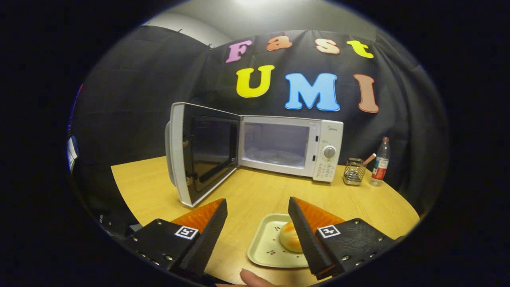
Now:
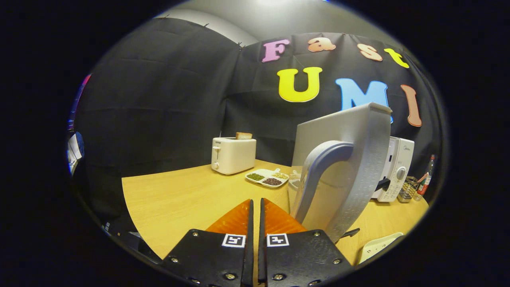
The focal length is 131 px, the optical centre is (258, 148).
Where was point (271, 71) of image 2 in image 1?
[232, 71]
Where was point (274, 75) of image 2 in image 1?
[234, 74]
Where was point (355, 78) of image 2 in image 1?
[304, 72]
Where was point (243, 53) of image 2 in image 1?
[211, 55]
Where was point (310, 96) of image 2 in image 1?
[261, 91]
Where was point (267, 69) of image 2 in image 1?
[229, 69]
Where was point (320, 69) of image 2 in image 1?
[273, 67]
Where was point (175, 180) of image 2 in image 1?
[152, 164]
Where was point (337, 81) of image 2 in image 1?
[287, 76]
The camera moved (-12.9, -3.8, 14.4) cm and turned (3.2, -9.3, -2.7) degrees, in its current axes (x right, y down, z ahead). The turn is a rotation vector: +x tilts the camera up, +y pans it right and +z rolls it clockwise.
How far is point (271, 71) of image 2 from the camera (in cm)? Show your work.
Same point in image 1: (232, 71)
Lens distortion: too large to triangulate
Estimated depth ≈ 77.8 cm
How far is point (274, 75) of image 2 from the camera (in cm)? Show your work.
Same point in image 1: (234, 74)
Lens distortion: too large to triangulate
Estimated depth ≈ 77.0 cm
